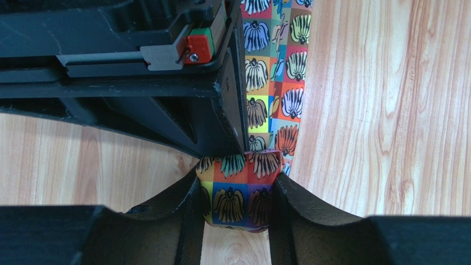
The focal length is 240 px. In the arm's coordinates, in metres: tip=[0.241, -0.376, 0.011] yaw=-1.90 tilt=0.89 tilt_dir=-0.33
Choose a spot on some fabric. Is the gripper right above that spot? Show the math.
Fabric: at (237, 176)
Spot straight below the gripper: (237, 165)
Offset right in the picture ~ 0.001 m
Offset up in the picture ~ -0.002 m
Picture right, in the arm's axes = (cos(yaw), sin(yaw)) = (cos(-1.90), sin(-1.90)) = (-0.323, -0.946)
Picture up, in the arm's axes = (-sin(yaw), cos(yaw)) = (0.946, -0.323)
Move = offset right * picture right + offset up * picture up = 0.001 * (-0.323, -0.946) + (-0.002) * (0.946, -0.323) = (-0.002, 0.000) m
Goal = tip + move = (0.241, -0.376) + (-0.002, 0.000) = (0.239, -0.376) m
Distance to move = sqrt((-0.002)**2 + 0.000**2) = 0.002 m
Lined up (within 0.02 m)? 0.002 < 0.02, so yes
